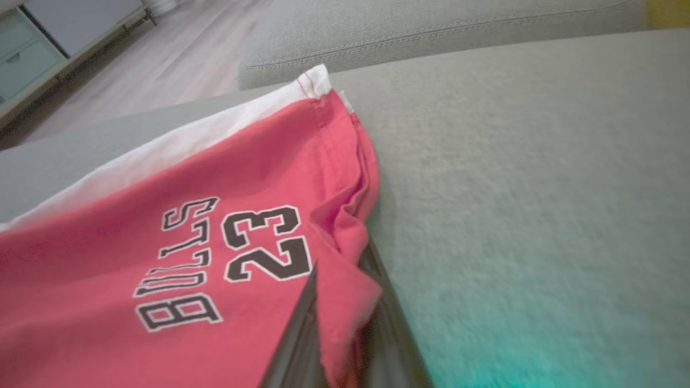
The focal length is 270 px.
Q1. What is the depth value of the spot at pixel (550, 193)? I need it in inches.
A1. 4 in

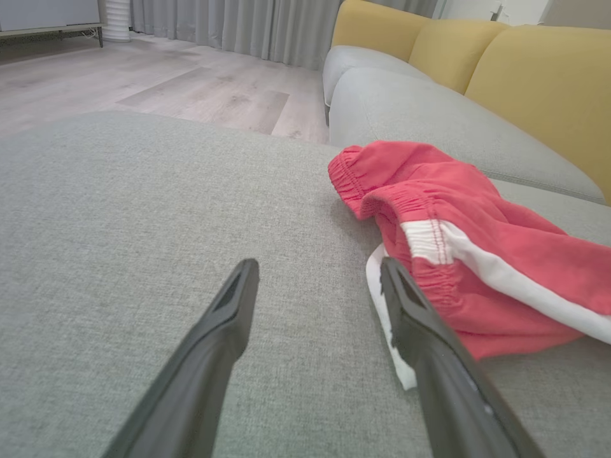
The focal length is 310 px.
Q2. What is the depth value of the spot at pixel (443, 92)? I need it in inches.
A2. 44 in

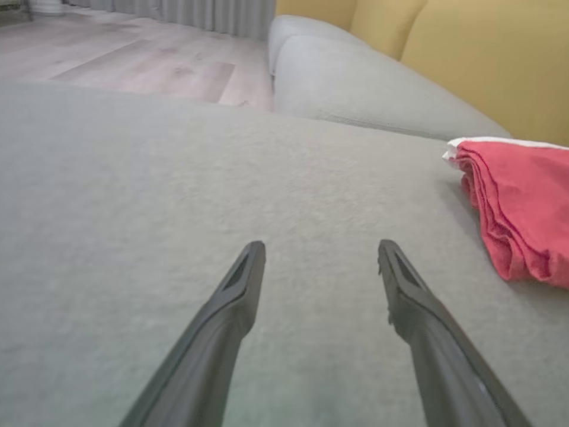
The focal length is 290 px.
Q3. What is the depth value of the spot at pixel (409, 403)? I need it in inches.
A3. 5 in

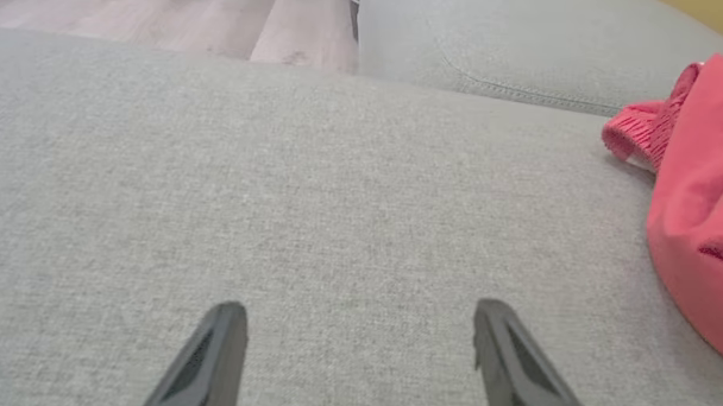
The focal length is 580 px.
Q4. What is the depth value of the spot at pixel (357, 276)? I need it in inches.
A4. 8 in

